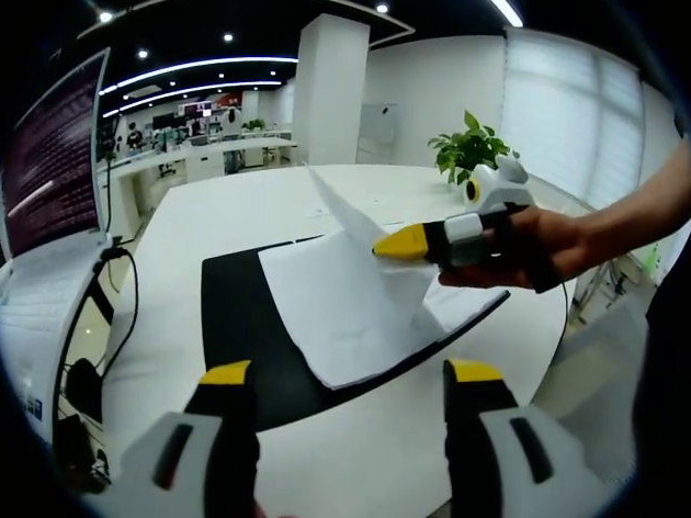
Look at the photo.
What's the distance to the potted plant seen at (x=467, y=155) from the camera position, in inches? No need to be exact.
31 inches
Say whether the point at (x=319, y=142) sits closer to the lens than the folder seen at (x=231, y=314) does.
no
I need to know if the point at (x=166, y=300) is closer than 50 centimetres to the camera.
yes
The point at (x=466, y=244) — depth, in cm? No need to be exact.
18 centimetres
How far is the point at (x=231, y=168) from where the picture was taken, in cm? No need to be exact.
399 centimetres
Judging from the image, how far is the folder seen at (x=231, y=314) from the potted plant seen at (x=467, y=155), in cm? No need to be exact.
96 centimetres
